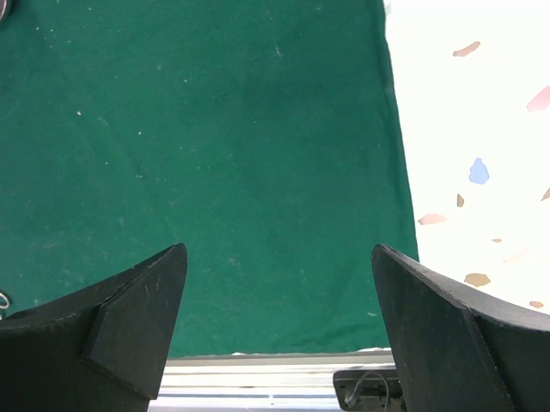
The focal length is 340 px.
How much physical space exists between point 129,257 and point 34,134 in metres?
0.118

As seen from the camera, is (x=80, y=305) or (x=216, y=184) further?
(x=216, y=184)

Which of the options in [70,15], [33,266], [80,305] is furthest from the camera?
[33,266]

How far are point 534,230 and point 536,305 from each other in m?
0.081

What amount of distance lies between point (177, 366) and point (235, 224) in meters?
0.237

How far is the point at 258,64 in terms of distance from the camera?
0.637 ft

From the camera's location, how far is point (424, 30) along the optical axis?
176 mm

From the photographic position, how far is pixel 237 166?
233 mm

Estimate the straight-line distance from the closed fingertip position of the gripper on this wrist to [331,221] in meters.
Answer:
0.107

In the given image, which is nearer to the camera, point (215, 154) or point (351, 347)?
point (215, 154)

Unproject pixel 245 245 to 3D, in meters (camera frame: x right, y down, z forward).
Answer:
(-0.029, 0.028, 0.270)

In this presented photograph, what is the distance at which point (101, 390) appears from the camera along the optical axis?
0.080m

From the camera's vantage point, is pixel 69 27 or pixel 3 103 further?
pixel 3 103

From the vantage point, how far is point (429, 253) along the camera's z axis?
10.25 inches

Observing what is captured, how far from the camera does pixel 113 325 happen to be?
85 mm

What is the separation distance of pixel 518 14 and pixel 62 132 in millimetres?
283

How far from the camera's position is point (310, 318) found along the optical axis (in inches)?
12.27

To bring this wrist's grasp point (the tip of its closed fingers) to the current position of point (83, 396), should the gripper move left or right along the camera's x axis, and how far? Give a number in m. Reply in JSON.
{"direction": "left", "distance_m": 0.042}

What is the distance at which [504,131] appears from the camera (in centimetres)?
20.1

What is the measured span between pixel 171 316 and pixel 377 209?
0.528 ft

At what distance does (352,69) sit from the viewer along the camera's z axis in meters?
0.190

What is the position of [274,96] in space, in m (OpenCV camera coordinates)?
(-0.004, -0.069, 0.203)

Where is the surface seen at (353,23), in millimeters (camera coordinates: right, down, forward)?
(38, -99, 177)

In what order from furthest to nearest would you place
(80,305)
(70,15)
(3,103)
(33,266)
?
(33,266), (3,103), (70,15), (80,305)

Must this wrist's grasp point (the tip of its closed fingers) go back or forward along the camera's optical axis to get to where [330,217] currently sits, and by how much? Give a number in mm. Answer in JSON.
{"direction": "forward", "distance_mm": 98}

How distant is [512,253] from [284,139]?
0.191 metres

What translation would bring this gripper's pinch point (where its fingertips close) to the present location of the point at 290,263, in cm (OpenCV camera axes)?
(0.9, 2.4, 12.7)
